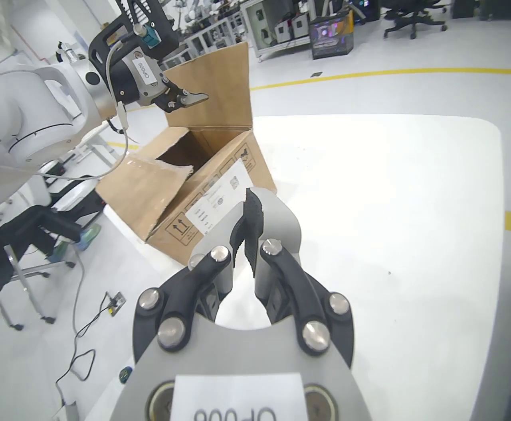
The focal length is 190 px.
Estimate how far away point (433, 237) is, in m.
0.256
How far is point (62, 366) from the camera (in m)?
1.020
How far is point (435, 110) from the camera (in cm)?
118.1
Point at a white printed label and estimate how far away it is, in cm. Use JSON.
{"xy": [141, 65], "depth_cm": 25.3}
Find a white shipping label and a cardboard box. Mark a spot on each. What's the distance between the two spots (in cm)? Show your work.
White shipping label: at (228, 192), depth ~ 31.5 cm
Cardboard box: at (151, 190), depth ~ 30.0 cm
Offset in the image plane ~ 11.8 cm
Depth offset = 31.5 - 30.0 = 1.5 cm
Straight-line distance = sqrt(offset in the image plane**2 + depth offset**2) = sqrt(11.8**2 + 1.5**2) = 11.9 cm
